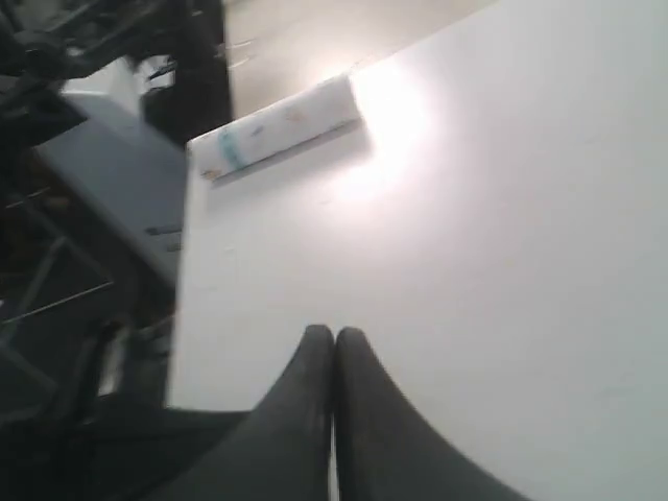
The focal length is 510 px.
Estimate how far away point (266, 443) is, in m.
0.07
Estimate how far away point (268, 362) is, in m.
0.49
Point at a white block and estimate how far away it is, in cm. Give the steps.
Pixel: (283, 129)
Edges: (196, 162), (353, 96)
Size in the image = sqrt((353 - 196)**2 + (162 - 96)**2) = 170 px
True size ~ 25.0 cm
Distance from the camera = focal length * true size / size in the image = 510 * 25.0 / 170 = 75.0 cm
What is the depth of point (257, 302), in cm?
55.9
